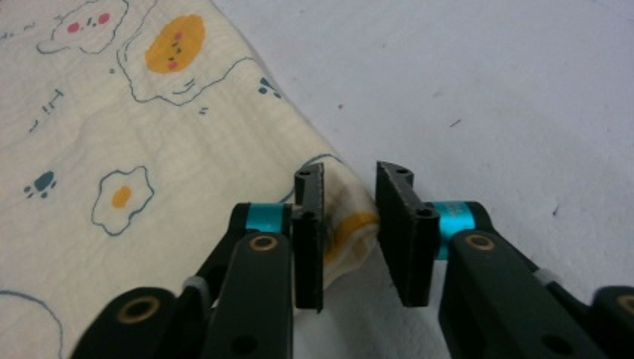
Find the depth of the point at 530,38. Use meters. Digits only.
0.126
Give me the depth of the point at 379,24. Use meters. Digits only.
0.147
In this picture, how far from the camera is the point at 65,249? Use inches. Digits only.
5.3
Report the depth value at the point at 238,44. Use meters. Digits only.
0.155
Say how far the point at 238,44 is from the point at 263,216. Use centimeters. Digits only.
10.7
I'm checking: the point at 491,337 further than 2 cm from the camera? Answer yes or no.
Yes
